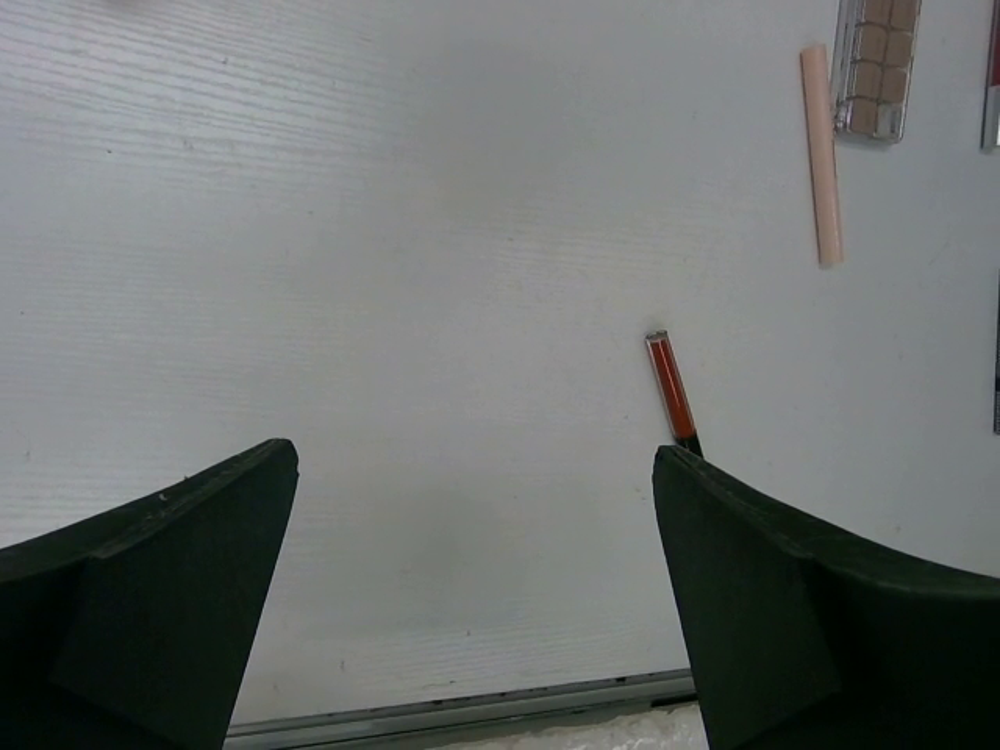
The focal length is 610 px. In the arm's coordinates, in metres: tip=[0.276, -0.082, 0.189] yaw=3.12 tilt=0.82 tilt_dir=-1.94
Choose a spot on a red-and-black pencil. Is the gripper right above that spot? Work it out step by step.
Red-and-black pencil: at (671, 388)
Where the gripper would land: (367, 376)
Gap right in the picture ≈ 0.173 m
Gap up in the picture ≈ -0.011 m
Picture right, in the arm's axes = (cos(yaw), sin(yaw)) = (cos(3.12), sin(3.12)) = (-1.000, 0.022)
Picture up, in the arm's axes = (-sin(yaw), cos(yaw)) = (-0.022, -1.000)
Move = gap right × picture right + gap up × picture up = 0.173 × (-1.000, 0.022) + (-0.011) × (-0.022, -1.000) = (-0.173, 0.015) m
Goal = tip + move = (0.276, -0.082) + (-0.173, 0.015) = (0.103, -0.067) m
Distance to move = √((-0.173)² + 0.015²) = 0.174 m
Lined up (within 0.02 m)? 0.174 ≥ 0.02, so no
